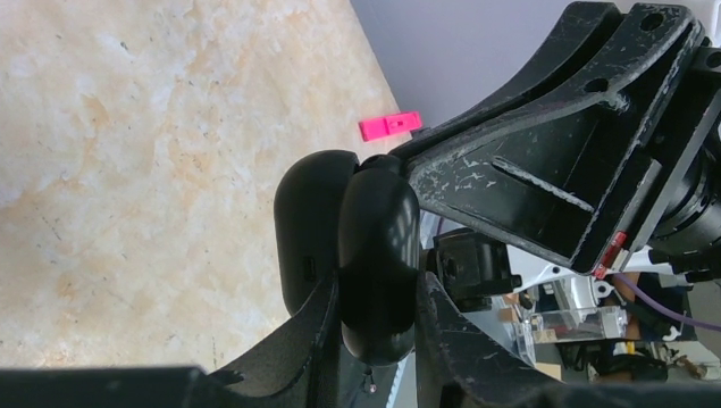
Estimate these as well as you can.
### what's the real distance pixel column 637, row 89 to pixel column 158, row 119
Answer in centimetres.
31.0 cm

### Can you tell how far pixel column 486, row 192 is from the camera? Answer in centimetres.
17.1 cm

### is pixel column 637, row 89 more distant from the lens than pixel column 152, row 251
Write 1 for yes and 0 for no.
0

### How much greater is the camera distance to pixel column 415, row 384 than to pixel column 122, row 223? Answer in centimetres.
27.6 cm

